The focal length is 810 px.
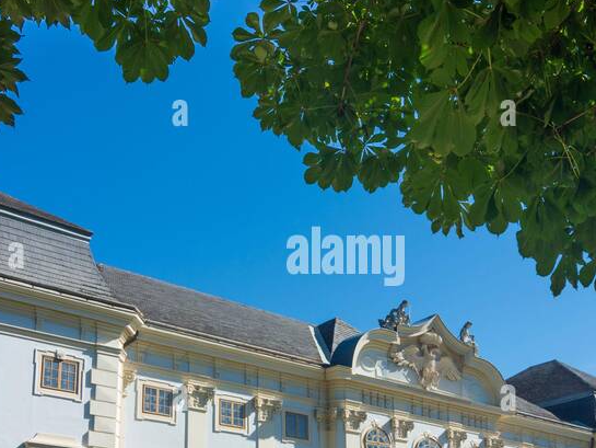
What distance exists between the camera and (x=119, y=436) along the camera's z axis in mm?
21407

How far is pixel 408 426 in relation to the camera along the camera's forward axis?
2842 centimetres

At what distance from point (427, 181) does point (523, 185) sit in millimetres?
928

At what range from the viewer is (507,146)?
4906 mm

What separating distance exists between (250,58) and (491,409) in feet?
90.6

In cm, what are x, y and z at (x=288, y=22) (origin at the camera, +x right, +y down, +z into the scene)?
(-6, -140, 589)

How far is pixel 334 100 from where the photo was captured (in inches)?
239

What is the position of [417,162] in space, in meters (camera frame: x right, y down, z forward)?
(0.92, -0.45, 6.20)

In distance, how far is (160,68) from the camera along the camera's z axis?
5.60 metres

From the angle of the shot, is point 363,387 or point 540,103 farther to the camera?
point 363,387

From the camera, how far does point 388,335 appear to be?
94.2ft

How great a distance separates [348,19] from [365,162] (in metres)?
1.11

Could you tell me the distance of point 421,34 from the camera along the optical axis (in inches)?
151

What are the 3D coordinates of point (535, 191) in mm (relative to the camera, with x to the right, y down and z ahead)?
(1520, -203, 5132)

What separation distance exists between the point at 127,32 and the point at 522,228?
2.93m

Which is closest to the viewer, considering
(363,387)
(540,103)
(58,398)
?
(540,103)

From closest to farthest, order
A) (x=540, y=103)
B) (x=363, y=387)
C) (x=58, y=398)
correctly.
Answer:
1. (x=540, y=103)
2. (x=58, y=398)
3. (x=363, y=387)

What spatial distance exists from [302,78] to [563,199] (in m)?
2.14

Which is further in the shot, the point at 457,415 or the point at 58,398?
the point at 457,415

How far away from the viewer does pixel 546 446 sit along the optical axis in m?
33.6

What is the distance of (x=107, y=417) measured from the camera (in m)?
20.8

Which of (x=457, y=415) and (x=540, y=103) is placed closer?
(x=540, y=103)

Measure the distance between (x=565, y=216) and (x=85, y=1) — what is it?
11.2 ft
